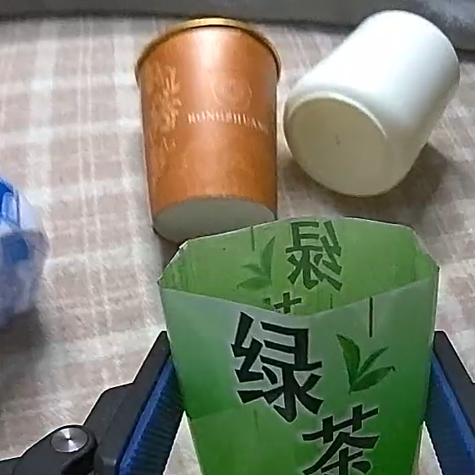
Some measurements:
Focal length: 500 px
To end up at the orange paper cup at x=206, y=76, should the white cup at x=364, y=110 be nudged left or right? left
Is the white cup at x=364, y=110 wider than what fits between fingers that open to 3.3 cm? yes
